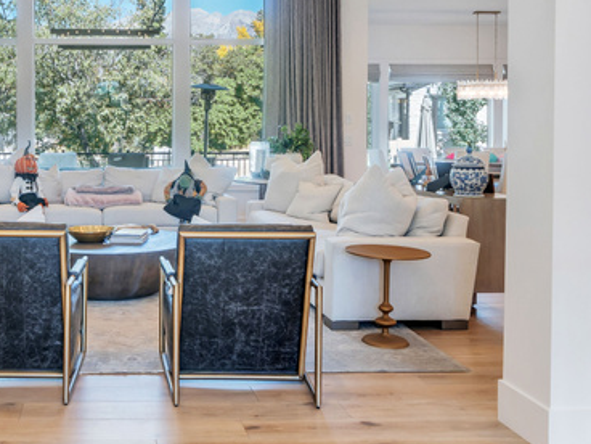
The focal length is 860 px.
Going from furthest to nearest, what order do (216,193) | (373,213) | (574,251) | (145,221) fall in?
(216,193)
(145,221)
(373,213)
(574,251)

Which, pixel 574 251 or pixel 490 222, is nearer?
pixel 574 251

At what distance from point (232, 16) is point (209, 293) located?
604 centimetres

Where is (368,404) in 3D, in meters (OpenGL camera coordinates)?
(0.29, -0.78, -3.90)

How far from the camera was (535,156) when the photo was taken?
3.53 m

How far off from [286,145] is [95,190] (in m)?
2.34

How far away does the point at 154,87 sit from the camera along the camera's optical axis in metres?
9.06

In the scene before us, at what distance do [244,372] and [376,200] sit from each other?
74.1 inches

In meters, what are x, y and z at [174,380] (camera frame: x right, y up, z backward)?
(-0.53, -0.67, -3.69)

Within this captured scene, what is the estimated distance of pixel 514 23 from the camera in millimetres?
3714

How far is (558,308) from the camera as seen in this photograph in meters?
3.46

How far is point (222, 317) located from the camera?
3701mm

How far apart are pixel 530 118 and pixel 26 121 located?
6380 millimetres

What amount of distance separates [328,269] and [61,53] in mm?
4898

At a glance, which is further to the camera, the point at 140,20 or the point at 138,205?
the point at 140,20

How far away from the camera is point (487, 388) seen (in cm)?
425

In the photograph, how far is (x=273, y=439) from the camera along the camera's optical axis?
338 cm

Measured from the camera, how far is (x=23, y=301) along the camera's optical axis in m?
3.48

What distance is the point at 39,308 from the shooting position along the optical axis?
3512 mm

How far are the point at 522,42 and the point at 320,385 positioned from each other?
5.30ft

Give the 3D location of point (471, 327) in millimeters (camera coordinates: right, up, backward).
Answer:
(1015, -623, -5569)

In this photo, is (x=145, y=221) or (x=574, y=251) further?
(x=145, y=221)

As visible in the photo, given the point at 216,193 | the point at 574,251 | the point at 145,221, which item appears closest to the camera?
the point at 574,251
